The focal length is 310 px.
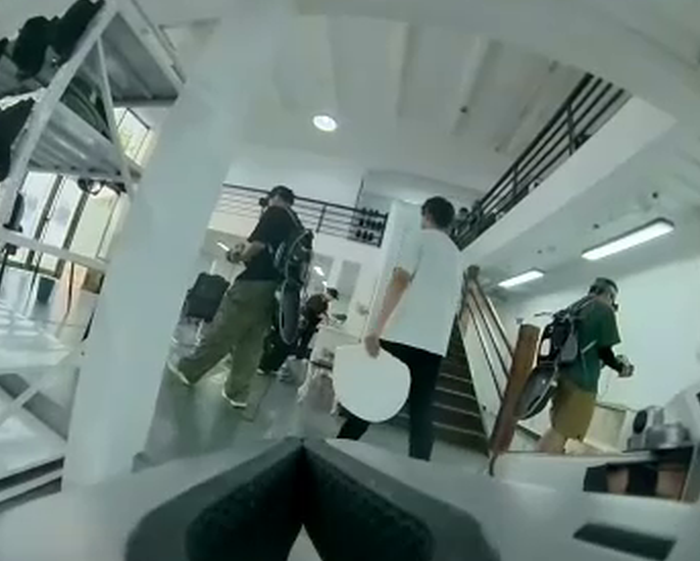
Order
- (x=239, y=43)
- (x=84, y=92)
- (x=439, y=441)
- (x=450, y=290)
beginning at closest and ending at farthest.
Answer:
1. (x=84, y=92)
2. (x=239, y=43)
3. (x=450, y=290)
4. (x=439, y=441)

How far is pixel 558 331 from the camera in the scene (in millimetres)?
2117

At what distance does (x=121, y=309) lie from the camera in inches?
34.14

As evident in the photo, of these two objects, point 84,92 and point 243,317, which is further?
point 243,317

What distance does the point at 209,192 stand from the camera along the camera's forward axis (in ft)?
3.695

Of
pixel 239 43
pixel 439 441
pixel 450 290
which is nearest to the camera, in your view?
pixel 239 43

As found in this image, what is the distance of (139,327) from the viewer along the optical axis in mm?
916

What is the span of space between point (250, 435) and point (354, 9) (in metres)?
2.460

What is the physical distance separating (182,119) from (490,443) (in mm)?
3352

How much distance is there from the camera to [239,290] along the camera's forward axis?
2.137 m

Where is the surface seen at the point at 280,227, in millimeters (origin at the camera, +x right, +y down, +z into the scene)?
(-497, -391, 2178)

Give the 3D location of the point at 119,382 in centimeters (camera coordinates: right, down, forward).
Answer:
(-79.4, 36.1, 85.3)

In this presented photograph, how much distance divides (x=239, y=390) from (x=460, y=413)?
2.224 meters

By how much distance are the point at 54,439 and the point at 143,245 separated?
1.007 m

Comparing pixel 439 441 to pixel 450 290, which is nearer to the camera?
pixel 450 290

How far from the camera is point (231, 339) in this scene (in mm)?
2149

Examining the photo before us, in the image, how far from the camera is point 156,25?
32.03 inches

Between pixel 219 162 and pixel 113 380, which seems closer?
pixel 113 380

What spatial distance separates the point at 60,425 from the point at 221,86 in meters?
1.678

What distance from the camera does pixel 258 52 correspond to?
116.9 centimetres

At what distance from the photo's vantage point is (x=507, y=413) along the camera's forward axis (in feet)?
8.667

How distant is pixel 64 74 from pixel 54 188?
21.831 feet

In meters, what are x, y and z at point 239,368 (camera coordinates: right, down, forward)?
(-0.824, 0.672, 2.171)
